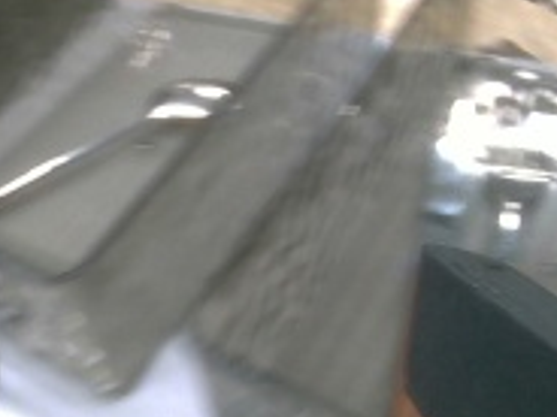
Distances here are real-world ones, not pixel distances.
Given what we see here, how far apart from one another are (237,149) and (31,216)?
11.9 centimetres

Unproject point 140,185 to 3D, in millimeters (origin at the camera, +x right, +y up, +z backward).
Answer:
(-68, 11, -321)

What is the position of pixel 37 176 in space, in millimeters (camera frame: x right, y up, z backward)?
(-125, 17, -330)

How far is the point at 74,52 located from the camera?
381 millimetres

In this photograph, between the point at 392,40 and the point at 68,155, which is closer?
the point at 392,40

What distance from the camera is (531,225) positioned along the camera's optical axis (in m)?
0.297

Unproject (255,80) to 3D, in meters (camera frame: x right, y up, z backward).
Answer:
(-0.010, 0.049, -0.255)

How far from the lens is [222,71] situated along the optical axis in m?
0.385

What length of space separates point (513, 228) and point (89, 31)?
0.842 feet

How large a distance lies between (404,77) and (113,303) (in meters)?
0.154

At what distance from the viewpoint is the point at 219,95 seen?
1.214ft

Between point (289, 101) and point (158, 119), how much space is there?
0.305 ft

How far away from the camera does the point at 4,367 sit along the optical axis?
253mm

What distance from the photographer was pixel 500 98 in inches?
13.92

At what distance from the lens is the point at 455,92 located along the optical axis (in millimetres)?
356

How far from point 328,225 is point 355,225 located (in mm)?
36

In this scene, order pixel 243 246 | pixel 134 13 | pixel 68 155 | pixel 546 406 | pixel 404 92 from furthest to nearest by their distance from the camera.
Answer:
pixel 134 13, pixel 68 155, pixel 404 92, pixel 243 246, pixel 546 406

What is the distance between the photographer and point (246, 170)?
276 mm

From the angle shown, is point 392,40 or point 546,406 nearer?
point 546,406

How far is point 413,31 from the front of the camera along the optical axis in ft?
0.929

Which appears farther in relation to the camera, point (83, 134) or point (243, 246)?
point (83, 134)

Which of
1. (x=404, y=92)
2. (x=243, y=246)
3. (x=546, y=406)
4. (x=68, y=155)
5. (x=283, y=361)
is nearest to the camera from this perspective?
(x=546, y=406)

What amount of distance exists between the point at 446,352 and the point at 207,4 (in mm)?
372
